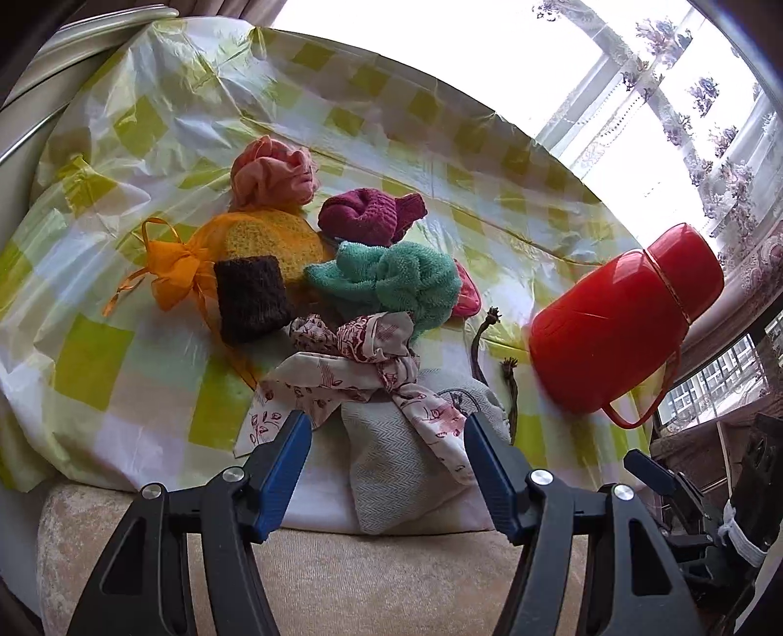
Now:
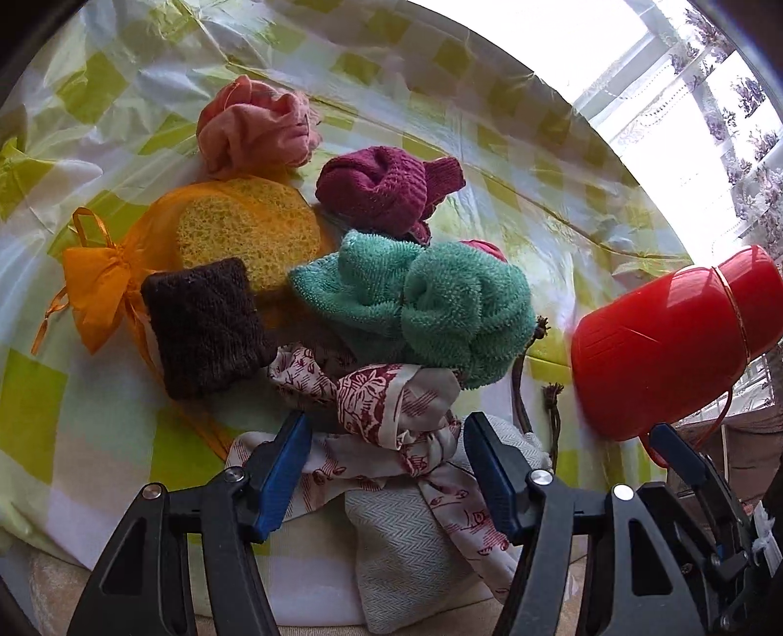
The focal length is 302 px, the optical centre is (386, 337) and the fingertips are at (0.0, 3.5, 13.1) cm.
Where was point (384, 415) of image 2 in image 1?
[365, 337]
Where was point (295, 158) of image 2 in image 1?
[303, 197]
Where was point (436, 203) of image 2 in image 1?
[405, 228]
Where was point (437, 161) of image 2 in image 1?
[405, 196]
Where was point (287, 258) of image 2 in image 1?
[301, 263]
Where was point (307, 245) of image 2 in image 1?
[314, 256]
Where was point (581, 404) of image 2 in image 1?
[540, 380]
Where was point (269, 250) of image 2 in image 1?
[289, 258]
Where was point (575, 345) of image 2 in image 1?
[532, 333]
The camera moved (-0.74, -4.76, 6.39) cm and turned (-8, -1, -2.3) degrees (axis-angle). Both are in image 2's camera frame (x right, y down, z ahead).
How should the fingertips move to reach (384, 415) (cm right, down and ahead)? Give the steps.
Same point in image 1: (365, 337)
Lens distortion: small
With the camera's turn undone = (365, 337) rotated by (8, 1, 2.3) degrees = (371, 294)
Disparity in y = 294 - 415 = -121 px
Pixels from centre = 294 - 337 = -43 px
Depth = (focal length * move down - pixels from centre * move ahead) / disparity = (302 * (-4.76) - (-43) * 6.39) / (-121) = (-1437.52 - (-274.77)) / (-121) = -1162.75 / (-121) = 9.6 cm
Right of the camera = (x - centre x) * depth / focal length = (384 - 386) * 9.6 / 302 = -0.1 cm
Down from the camera = (y - centre y) * depth / focal length = (415 - 337) * 9.6 / 302 = 2.5 cm
Offset = (right, down, depth) - fingertips = (-0.1, 2.5, 9.6) - (0.0, 3.5, 13.1) = (-0.1, -1.0, -3.5) cm
Between the fingers? no
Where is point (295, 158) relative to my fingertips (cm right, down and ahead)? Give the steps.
Same point in image 1: (303, 197)
Lens distortion: too large to triangulate
Depth by eye: about 15.7 cm
Right of the camera: about -5.6 cm
Down from the camera: about -11.1 cm
Offset = (right, down, depth) - fingertips = (-5.6, -11.1, 15.7) - (0.0, 3.5, 13.1) = (-5.6, -14.6, 2.6) cm
Between the fingers? no
